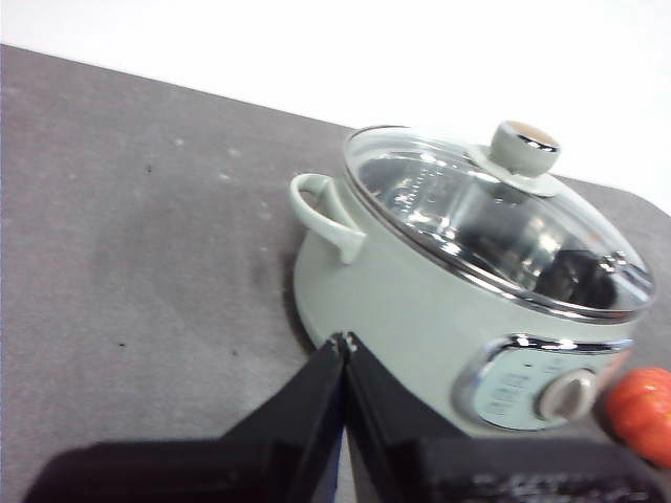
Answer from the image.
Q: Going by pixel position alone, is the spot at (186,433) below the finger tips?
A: yes
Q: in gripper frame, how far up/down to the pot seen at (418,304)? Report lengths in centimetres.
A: down by 5.4 centimetres
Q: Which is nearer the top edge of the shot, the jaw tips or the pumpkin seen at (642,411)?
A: the jaw tips
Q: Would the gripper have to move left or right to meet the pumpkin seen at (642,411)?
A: right
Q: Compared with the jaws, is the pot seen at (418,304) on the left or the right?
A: right
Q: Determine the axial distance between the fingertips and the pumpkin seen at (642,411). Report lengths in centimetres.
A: 19.8 centimetres
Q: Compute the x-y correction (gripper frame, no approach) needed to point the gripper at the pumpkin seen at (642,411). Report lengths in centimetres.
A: right by 23.9 centimetres and down by 18.2 centimetres
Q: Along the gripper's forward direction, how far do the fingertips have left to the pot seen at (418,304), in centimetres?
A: 13.4 centimetres
